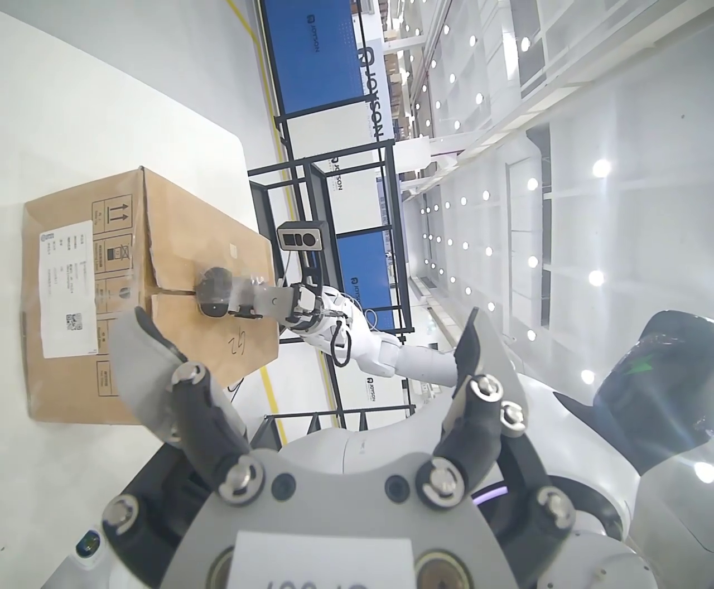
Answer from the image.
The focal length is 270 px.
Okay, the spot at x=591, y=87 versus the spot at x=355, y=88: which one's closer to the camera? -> the spot at x=355, y=88
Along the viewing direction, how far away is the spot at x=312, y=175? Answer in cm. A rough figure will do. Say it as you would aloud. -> one hundred eleven centimetres
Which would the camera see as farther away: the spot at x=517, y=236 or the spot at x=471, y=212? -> the spot at x=471, y=212
